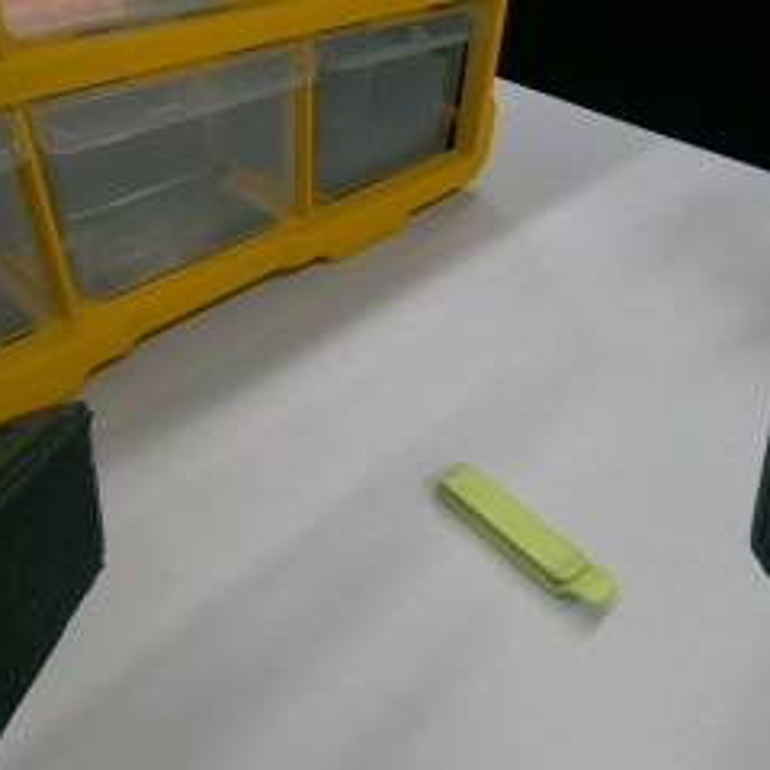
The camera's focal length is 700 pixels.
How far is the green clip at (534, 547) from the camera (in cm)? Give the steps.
Real size ≈ 6.5 cm
Edges: (440, 473), (601, 600)
Apparent size = √((601 − 440)² + (600 − 473)²) = 205 px
Distance from the camera = focal length × real size / apparent size = 700 × 6.5 / 205 = 22.2 cm
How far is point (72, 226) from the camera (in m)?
0.248
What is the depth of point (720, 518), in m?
0.243
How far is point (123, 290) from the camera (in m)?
0.279
